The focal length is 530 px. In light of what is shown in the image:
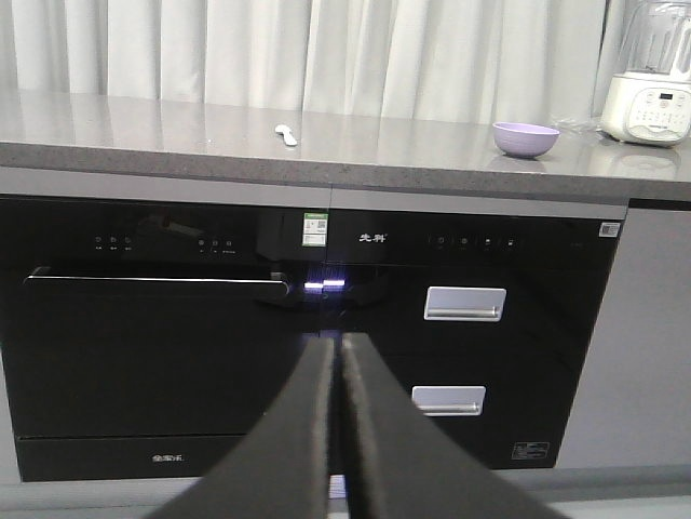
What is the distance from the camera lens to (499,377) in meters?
1.151

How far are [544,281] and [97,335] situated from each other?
86.6 centimetres

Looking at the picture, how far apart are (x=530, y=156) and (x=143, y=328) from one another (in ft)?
2.709

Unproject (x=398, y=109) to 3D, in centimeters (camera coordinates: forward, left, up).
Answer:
(153.1, -18.6, 36.2)

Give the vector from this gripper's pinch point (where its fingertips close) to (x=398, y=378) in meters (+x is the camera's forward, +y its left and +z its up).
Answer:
(0.999, -0.135, -0.267)

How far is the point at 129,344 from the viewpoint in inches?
39.64

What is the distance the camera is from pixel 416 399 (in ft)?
3.757

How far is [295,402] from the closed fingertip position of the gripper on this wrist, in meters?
0.034

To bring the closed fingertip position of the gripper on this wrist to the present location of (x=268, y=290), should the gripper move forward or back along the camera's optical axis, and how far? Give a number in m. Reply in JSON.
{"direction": "forward", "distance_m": 0.853}

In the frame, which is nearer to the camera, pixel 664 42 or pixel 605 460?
pixel 605 460

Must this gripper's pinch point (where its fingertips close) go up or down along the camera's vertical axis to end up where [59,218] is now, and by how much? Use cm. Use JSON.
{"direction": "up", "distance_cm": 6.0}

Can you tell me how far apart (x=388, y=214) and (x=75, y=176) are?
538mm

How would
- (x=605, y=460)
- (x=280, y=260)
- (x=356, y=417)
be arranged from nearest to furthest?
(x=356, y=417)
(x=280, y=260)
(x=605, y=460)

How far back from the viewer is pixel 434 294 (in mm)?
1058

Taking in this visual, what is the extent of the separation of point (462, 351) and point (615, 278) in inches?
13.43

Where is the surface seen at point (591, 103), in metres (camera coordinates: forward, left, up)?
(1.597, -0.761, 0.395)

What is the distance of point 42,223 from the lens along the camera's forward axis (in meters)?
0.907

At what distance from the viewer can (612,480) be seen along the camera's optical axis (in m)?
1.315

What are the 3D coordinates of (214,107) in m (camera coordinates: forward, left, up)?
(1.408, 0.314, 0.338)

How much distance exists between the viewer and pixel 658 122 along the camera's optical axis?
1.354 m

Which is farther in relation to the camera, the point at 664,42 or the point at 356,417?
the point at 664,42

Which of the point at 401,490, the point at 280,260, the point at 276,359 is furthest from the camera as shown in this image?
the point at 276,359

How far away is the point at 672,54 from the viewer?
1363 mm

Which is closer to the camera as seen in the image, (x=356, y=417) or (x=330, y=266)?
(x=356, y=417)

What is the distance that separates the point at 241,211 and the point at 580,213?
2.103 ft

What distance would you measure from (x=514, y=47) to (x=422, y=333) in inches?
36.08

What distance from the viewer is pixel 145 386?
1.045 metres
